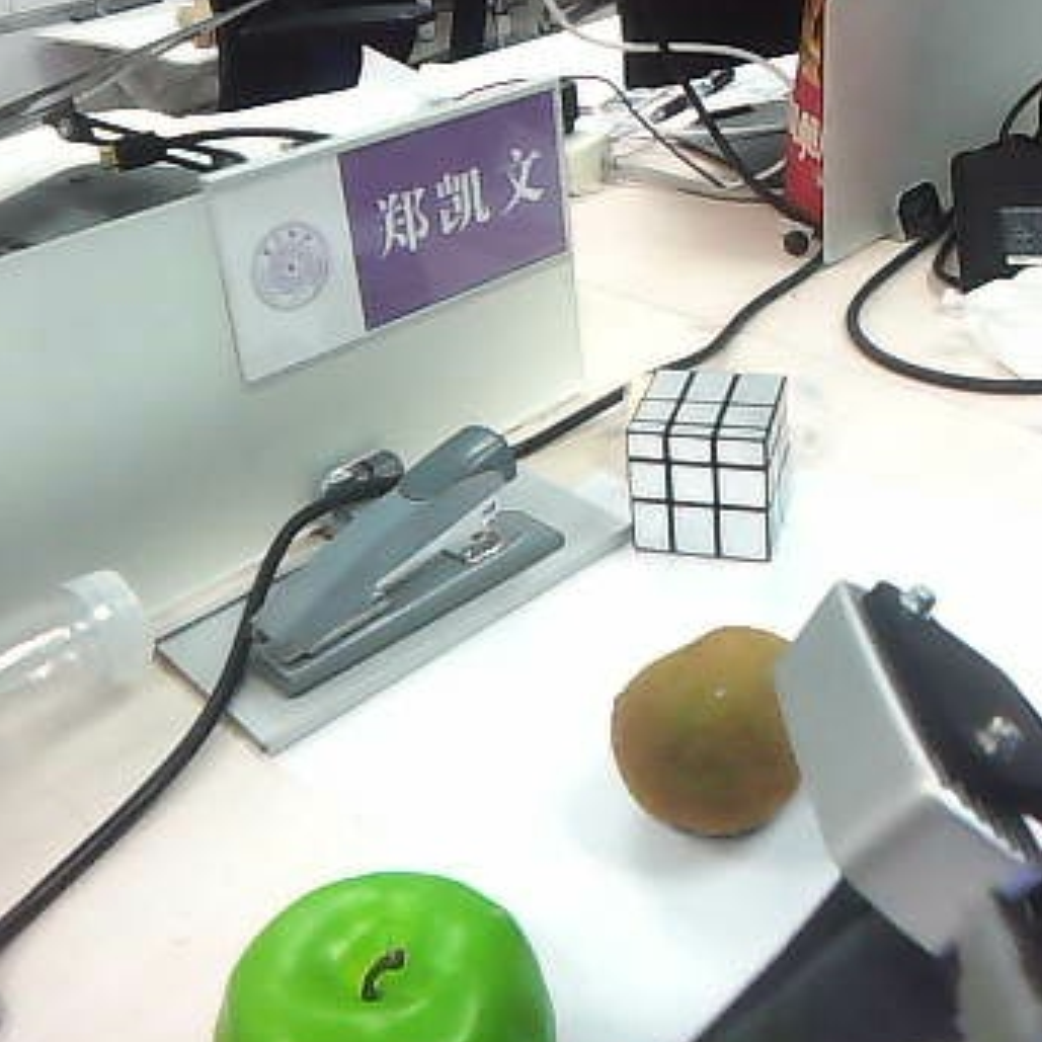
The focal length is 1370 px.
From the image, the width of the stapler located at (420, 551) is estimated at 5.1 centimetres.
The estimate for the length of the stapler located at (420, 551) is 10.9 centimetres.
